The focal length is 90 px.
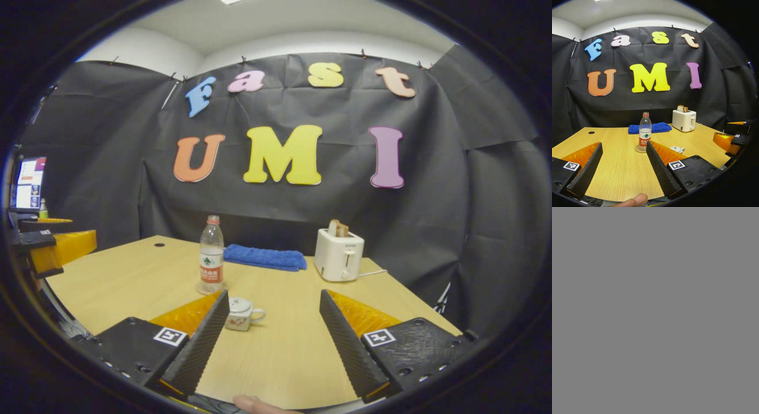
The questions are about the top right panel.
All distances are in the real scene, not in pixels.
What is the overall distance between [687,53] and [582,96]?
3.719 feet

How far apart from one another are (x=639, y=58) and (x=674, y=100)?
53.4 centimetres

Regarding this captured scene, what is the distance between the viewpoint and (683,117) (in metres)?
0.643

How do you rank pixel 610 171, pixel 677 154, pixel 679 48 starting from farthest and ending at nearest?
pixel 679 48 > pixel 610 171 > pixel 677 154

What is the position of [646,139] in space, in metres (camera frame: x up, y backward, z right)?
(-0.187, -0.389, -0.030)

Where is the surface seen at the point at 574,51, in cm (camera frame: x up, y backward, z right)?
(74.0, -57.8, -86.1)

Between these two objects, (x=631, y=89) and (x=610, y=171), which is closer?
(x=610, y=171)

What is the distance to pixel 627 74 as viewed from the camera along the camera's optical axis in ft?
2.408

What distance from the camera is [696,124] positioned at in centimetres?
79.2

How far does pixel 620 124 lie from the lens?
0.735 meters

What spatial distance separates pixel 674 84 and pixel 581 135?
0.885 meters

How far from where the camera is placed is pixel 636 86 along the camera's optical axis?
74.5 centimetres

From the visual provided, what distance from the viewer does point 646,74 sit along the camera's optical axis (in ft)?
2.472

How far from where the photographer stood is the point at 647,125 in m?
0.390

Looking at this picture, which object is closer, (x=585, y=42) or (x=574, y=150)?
(x=574, y=150)

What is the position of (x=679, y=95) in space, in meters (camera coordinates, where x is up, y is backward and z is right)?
(0.075, -0.804, 0.215)

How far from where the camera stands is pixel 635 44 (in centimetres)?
74.5

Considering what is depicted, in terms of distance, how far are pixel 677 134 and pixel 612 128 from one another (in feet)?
1.697

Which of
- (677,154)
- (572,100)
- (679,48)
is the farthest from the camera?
(679,48)

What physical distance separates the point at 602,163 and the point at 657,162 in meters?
0.319

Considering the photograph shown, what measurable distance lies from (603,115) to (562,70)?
69.8 centimetres

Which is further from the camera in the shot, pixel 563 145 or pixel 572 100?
pixel 572 100

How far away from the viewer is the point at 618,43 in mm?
713
